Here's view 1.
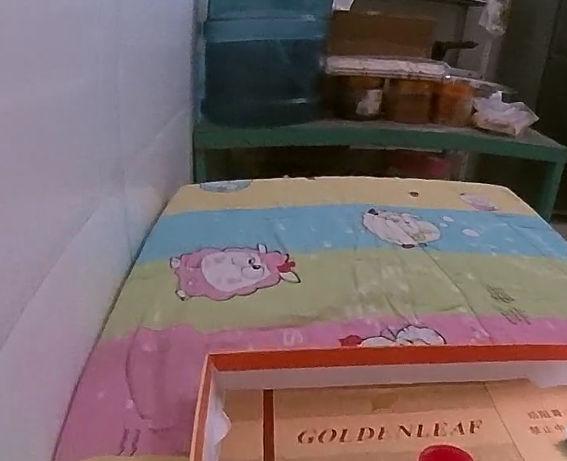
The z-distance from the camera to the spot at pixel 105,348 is 0.371 m.
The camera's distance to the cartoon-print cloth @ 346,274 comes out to 0.455 m.
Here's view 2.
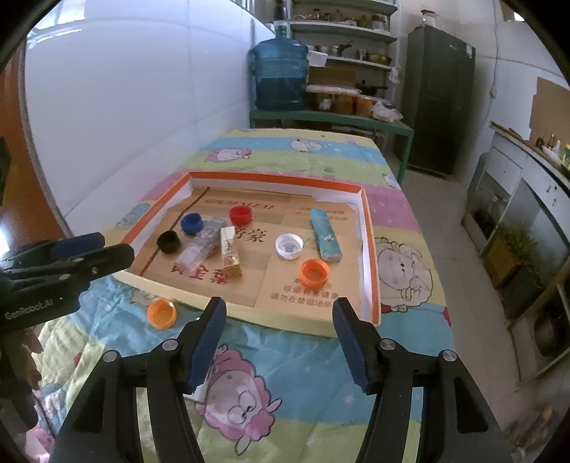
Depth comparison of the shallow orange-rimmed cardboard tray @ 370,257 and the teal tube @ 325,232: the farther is the teal tube.
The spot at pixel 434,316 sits 0.186 m from the camera.
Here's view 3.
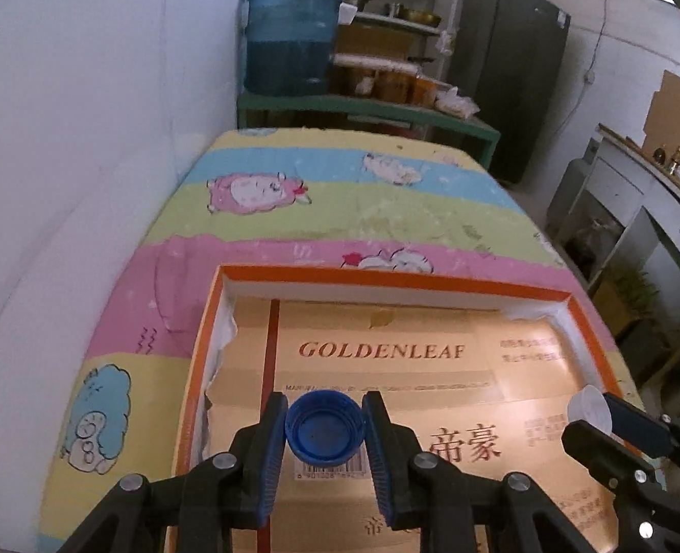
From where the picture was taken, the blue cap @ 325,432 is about 0.107 m away.
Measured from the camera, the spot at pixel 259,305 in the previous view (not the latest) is 0.205 m away.
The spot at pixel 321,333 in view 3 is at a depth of 0.200 m.
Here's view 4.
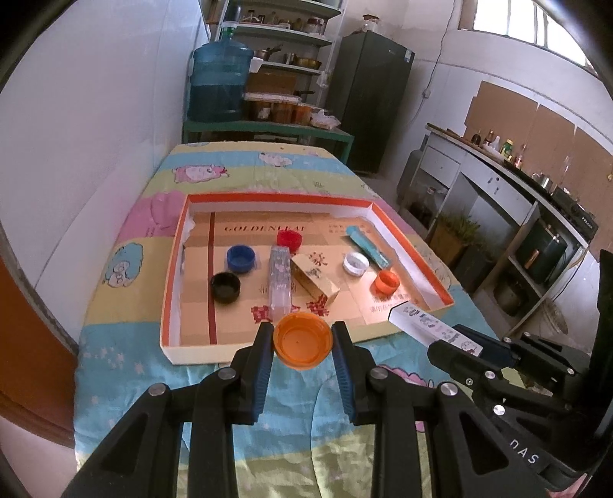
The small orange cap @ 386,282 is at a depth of 0.276 m.
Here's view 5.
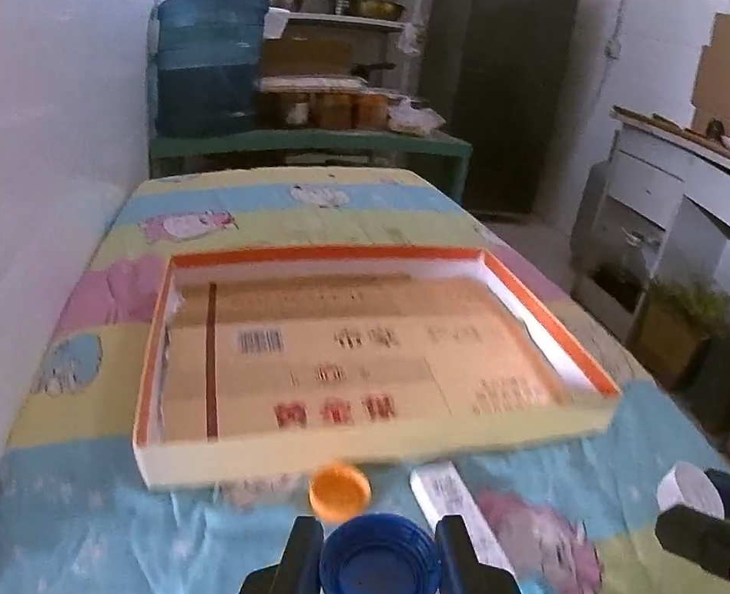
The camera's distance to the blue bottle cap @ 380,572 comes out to 0.098 m.
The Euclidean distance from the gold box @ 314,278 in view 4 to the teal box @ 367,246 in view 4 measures 0.112 m.
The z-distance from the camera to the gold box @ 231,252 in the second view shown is 0.229 m.
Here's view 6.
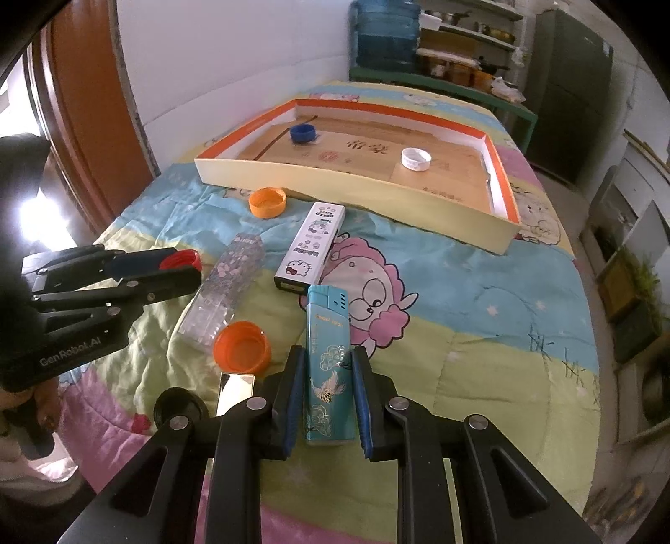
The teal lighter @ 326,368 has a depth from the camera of 0.114 m.
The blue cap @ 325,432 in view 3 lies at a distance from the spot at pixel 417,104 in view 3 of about 1.015 m.
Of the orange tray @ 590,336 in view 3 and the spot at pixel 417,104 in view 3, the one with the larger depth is the spot at pixel 417,104 in view 3.
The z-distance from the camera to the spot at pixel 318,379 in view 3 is 0.173 m.
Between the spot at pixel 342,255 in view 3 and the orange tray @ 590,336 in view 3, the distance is 0.232 m.
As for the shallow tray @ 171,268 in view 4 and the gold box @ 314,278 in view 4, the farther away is the gold box.
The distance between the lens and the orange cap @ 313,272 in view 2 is 0.228 m.
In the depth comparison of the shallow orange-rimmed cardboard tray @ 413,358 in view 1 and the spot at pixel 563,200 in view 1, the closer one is the shallow orange-rimmed cardboard tray @ 413,358 in view 1.
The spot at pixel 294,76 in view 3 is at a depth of 0.753 m.
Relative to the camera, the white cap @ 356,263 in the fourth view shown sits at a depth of 0.285 m.
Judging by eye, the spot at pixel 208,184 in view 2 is 0.363 m from the camera.
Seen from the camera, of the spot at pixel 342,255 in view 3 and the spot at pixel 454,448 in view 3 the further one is the spot at pixel 342,255 in view 3.
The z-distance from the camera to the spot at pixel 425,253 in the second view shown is 0.255 m.
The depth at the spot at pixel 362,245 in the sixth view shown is 0.176 m.
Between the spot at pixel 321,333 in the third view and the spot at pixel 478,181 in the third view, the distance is 0.417 m.
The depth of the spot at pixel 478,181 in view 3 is 0.474 m.
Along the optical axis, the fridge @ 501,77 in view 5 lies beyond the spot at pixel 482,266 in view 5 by 1.561 m.
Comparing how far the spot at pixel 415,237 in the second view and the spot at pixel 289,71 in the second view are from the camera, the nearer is the spot at pixel 415,237 in the second view.
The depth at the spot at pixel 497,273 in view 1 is 0.460 m.
